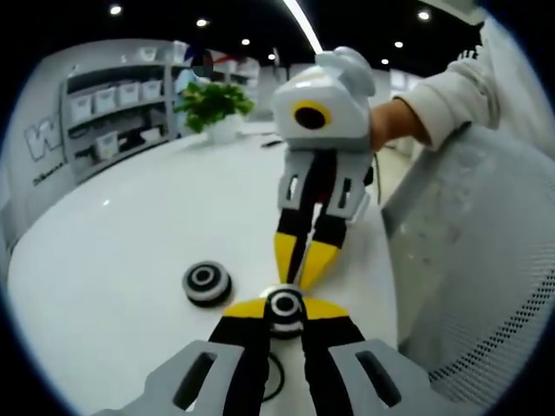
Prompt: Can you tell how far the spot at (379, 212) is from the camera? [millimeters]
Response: 259 millimeters.

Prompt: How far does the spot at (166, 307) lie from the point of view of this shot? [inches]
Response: 5.0 inches.

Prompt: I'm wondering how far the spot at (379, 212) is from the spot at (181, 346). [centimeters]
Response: 29.9 centimeters.

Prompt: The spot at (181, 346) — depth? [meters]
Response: 0.099 meters.

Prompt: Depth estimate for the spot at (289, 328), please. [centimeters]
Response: 10.7 centimeters.

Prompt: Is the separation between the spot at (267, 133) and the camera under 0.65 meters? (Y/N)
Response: N.

